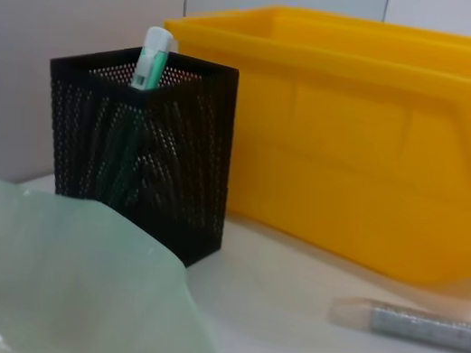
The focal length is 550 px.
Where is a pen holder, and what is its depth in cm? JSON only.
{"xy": [155, 155], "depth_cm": 26.4}
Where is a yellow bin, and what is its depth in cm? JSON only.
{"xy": [344, 119], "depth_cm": 29.6}
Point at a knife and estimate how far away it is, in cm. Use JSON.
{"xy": [408, 322], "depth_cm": 26.6}
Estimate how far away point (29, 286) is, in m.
0.256
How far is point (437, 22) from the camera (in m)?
0.705
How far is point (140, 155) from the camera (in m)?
0.260
